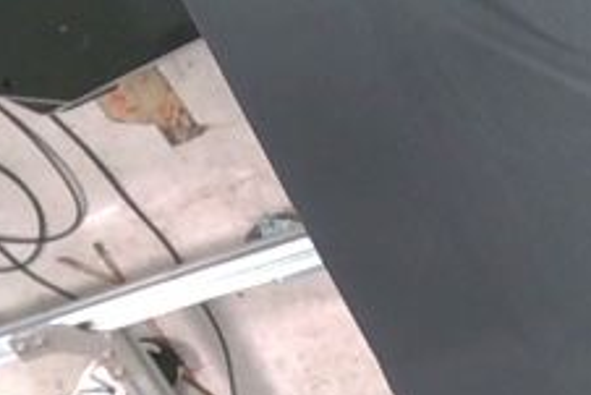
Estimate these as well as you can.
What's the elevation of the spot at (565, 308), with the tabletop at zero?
0.0cm

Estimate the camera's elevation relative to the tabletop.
25.7cm

